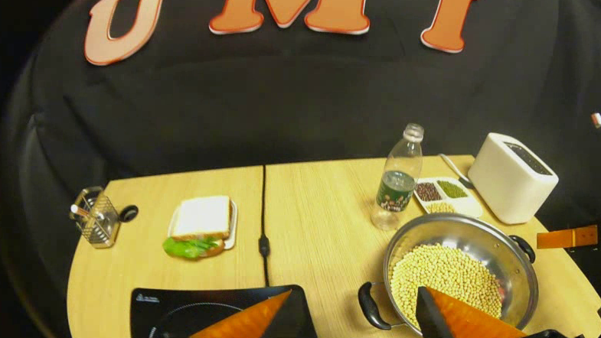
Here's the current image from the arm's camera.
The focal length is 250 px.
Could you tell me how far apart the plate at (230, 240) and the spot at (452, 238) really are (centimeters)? 37.9 cm
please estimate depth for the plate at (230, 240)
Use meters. 0.380 m
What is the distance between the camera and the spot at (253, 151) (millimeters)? 574 mm
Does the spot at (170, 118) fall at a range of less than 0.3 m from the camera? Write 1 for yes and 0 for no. 0
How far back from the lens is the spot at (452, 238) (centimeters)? 34.4 cm
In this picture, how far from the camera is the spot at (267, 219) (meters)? 0.441 m
